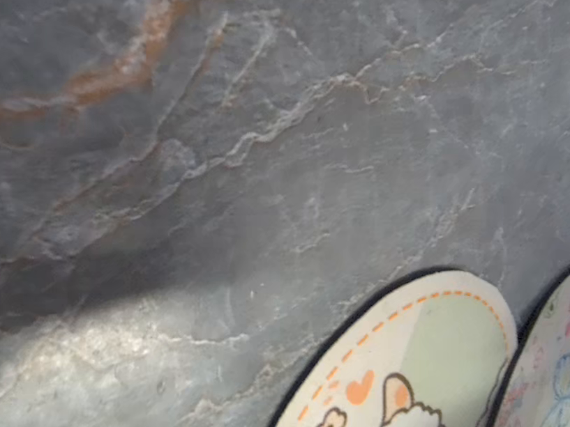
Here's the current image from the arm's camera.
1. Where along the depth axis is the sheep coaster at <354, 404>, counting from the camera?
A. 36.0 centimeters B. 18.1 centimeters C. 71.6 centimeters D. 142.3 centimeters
B
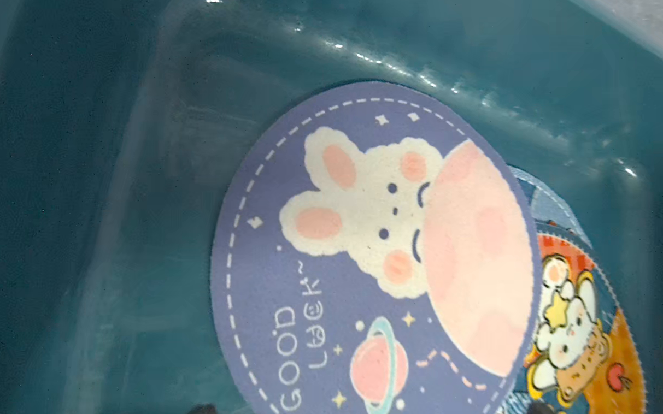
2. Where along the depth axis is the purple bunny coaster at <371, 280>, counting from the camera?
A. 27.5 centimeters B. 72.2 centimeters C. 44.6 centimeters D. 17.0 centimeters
D
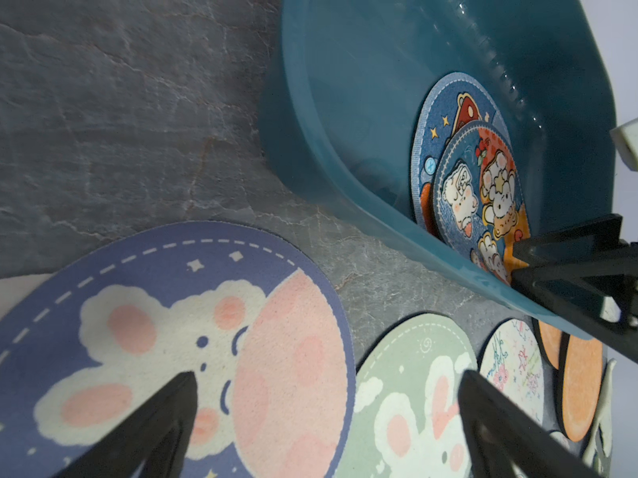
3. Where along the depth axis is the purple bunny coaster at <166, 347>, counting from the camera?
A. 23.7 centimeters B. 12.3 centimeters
B
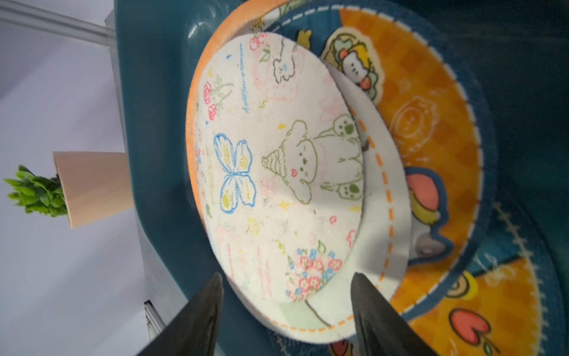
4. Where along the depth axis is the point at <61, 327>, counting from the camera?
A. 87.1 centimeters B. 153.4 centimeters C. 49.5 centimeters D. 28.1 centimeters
C
